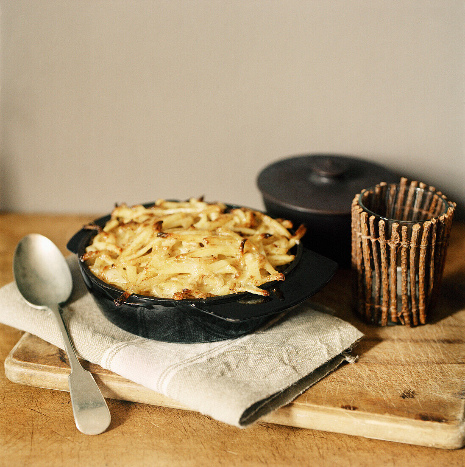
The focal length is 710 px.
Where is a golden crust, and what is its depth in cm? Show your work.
Position in the image: (189, 250)
Edge pixels: (80, 257), (297, 243)
Apparent size = sqrt((297 - 80)**2 + (257 - 243)**2) = 217 px
Actual size ~ 19.9 cm
Distance from the camera = focal length * actual size / apparent size = 710 * 19.9 / 217 = 65.1 cm
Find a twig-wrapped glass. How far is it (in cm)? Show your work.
Position in the image: (399, 251)
Edge pixels: (389, 323), (406, 179)
Apparent size = sqrt((406 - 389)**2 + (323 - 179)**2) = 145 px
Actual size ~ 13.7 cm
Distance from the camera = focal length * actual size / apparent size = 710 * 13.7 / 145 = 67.1 cm
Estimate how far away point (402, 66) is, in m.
0.84
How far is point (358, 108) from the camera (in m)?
0.87
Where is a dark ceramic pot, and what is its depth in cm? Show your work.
Position in the image: (320, 196)
Edge pixels: (258, 187), (396, 181)
Apparent size = sqrt((396 - 258)**2 + (187 - 181)**2) = 138 px
Actual size ~ 14.9 cm
Distance from the camera = focal length * actual size / apparent size = 710 * 14.9 / 138 = 76.7 cm
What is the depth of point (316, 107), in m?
0.88
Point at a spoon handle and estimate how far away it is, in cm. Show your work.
Position in the image: (83, 389)
Edge pixels: (54, 305), (98, 434)
Apparent size = sqrt((98 - 54)**2 + (434 - 305)**2) = 136 px
Actual size ~ 11.5 cm
Distance from the camera = focal length * actual size / apparent size = 710 * 11.5 / 136 = 60.0 cm
